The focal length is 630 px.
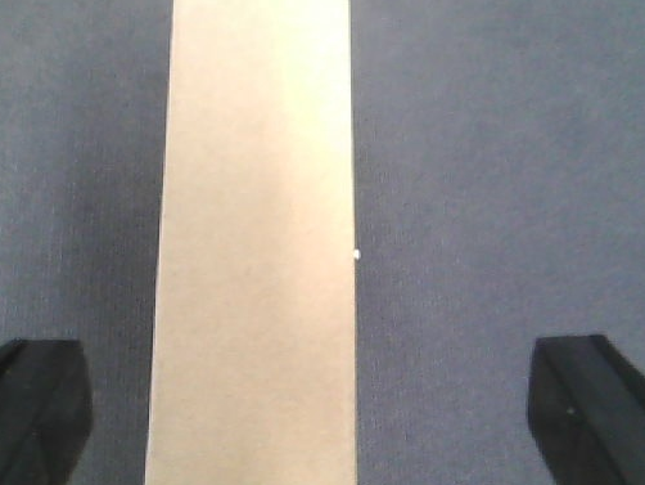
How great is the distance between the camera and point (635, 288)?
0.34 m

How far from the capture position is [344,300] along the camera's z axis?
0.18 metres

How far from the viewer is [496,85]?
35.3 centimetres

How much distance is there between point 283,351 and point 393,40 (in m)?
0.24

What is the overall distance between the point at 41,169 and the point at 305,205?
201mm

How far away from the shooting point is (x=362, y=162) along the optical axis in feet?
1.11

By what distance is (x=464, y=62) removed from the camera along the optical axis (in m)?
0.35

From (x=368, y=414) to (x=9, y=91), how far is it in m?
0.25

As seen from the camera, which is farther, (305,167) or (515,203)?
(515,203)

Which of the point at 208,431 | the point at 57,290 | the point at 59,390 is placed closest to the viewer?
the point at 59,390

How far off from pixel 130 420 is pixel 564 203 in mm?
246

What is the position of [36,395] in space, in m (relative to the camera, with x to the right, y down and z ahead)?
(-0.042, 0.022, 0.095)

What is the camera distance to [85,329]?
311 mm

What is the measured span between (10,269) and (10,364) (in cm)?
23.5

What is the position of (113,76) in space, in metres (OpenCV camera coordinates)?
(-0.112, -0.089, 0.335)

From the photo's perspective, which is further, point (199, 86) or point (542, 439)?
point (199, 86)

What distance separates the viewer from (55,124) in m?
0.33

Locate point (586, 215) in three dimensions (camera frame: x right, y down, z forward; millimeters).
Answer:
(140, -15, 343)

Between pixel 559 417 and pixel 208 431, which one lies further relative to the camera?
pixel 208 431

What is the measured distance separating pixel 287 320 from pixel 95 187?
190 millimetres

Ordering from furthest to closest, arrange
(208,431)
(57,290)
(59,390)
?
(57,290) > (208,431) > (59,390)

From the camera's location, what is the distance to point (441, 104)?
0.35 m

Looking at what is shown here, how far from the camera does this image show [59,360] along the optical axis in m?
0.10
